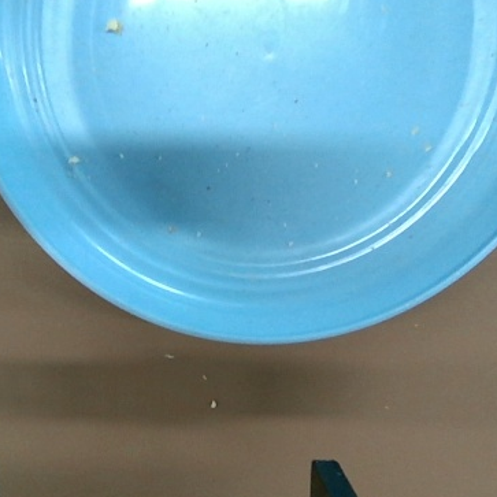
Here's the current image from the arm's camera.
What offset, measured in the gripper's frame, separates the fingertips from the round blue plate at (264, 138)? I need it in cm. right 3.7cm, up 10.7cm, forward 3.3cm
